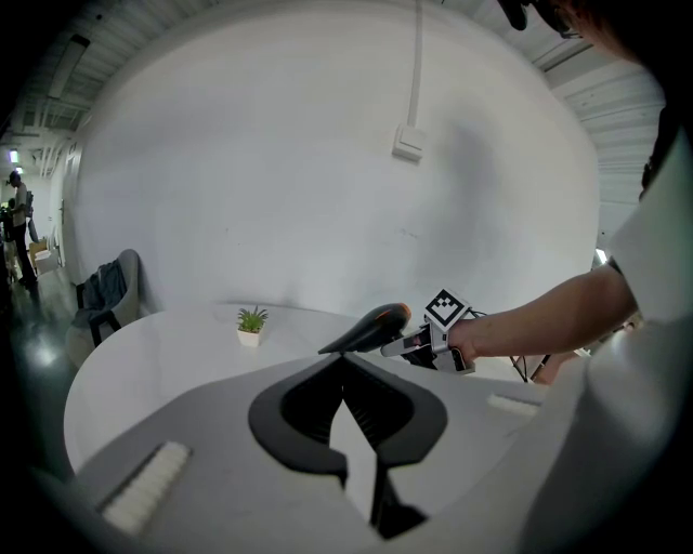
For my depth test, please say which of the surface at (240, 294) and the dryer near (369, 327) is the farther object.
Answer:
the surface at (240, 294)
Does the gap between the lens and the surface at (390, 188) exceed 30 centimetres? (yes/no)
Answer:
yes
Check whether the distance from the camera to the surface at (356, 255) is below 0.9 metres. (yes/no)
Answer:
yes
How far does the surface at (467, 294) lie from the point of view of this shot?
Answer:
approximately 54.3 centimetres
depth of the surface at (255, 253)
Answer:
approximately 49.0 centimetres
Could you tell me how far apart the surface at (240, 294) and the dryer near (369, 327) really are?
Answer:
approximately 47.2 centimetres
